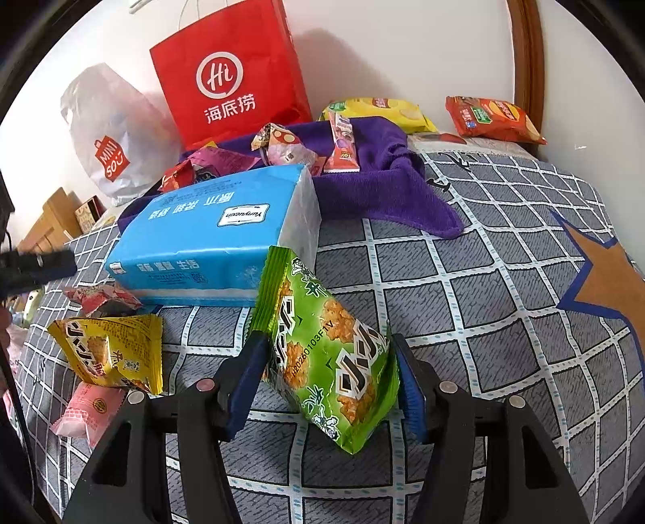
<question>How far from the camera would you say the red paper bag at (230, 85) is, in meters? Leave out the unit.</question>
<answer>0.28</answer>
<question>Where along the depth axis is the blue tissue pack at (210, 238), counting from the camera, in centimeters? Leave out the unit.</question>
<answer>12</answer>
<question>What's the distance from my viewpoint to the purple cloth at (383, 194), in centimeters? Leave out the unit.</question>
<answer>17</answer>
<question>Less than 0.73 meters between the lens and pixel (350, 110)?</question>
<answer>Yes.</answer>
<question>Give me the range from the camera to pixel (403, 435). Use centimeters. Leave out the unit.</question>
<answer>9</answer>
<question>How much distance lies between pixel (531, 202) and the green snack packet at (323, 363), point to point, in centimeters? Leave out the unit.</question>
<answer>25</answer>
